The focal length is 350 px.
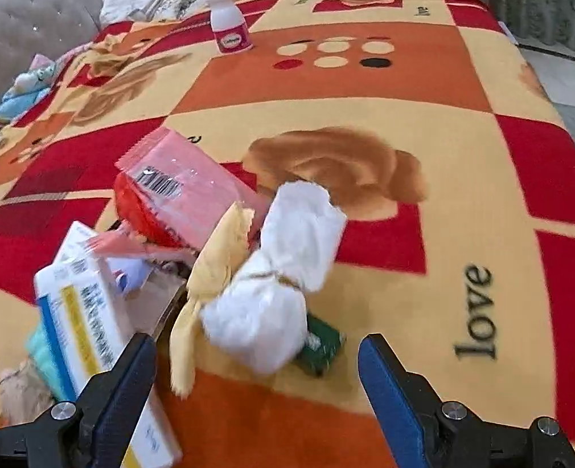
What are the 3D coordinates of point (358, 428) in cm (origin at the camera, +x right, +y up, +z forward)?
(3.6, -9.2, 14.8)

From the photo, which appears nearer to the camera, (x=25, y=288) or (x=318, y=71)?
(x=25, y=288)

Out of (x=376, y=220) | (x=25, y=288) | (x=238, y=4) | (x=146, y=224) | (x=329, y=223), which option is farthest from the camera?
(x=238, y=4)

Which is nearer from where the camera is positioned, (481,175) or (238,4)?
(481,175)

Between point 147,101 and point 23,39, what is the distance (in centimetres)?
113.1

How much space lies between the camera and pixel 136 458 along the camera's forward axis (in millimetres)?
130

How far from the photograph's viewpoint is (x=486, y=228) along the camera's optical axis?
202 mm

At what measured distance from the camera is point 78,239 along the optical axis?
0.232 m

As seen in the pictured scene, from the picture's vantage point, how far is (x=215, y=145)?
1.032 ft

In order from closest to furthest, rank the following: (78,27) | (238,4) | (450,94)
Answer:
(450,94)
(238,4)
(78,27)

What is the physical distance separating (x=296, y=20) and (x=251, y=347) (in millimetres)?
554

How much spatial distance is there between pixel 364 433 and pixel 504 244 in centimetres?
14.1

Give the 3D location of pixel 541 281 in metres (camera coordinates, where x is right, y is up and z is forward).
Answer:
(0.155, -0.026, 0.171)

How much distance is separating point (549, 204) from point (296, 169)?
0.643ft

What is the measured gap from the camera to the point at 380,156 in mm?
261

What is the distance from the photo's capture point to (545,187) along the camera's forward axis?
8.33 inches

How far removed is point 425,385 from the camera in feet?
0.280

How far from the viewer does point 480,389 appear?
14.5 cm

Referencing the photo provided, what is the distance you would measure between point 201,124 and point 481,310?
30.4cm

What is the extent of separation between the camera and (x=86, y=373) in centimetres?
14.5

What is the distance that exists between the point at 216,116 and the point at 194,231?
20.8cm

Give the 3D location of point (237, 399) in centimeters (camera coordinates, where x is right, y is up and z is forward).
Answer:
(-2.5, -8.6, 16.7)

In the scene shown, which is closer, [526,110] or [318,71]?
[526,110]
